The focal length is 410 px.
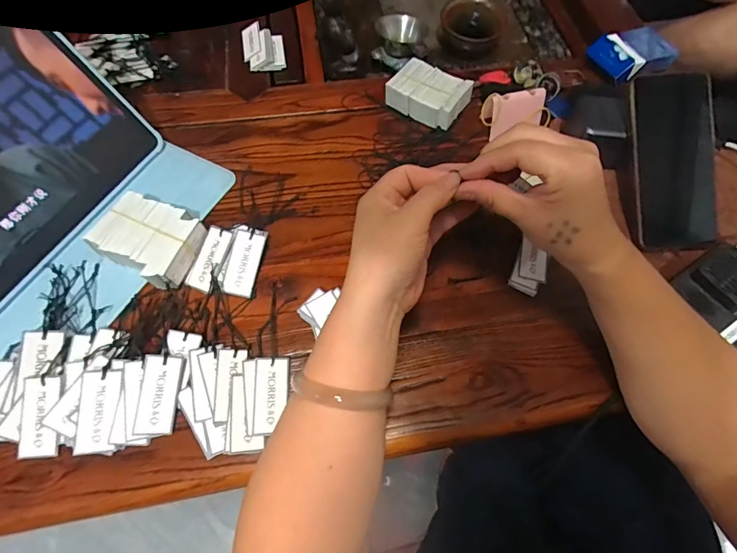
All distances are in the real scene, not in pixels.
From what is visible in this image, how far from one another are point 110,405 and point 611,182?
1.581ft

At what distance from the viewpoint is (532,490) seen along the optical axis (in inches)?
17.69

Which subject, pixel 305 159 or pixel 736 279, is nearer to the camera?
pixel 736 279

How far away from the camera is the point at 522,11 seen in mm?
626

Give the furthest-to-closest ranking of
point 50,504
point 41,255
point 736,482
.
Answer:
point 41,255 → point 50,504 → point 736,482

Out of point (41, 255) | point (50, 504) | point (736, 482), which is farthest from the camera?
point (41, 255)

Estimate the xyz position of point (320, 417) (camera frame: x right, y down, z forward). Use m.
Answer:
(-0.030, 0.089, 0.265)

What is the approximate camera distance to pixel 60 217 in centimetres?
38.3

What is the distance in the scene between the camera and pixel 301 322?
35.8cm

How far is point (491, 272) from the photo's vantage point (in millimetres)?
373

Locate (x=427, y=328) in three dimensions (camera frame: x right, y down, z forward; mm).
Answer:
(52, 46, 357)

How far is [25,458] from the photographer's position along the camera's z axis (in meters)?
0.31

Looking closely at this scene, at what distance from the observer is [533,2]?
62.5cm

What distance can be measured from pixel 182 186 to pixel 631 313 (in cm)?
40.9

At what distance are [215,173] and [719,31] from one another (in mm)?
709

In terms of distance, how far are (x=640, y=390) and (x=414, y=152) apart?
0.30 meters

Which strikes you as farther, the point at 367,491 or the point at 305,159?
the point at 305,159

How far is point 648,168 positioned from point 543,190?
24.1 centimetres

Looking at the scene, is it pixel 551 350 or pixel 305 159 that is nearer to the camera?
pixel 551 350

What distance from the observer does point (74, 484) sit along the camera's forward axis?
1.006 feet

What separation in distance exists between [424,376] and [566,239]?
15.3 cm

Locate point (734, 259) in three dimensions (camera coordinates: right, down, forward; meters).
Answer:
(0.298, -0.013, 0.320)

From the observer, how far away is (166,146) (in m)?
0.44
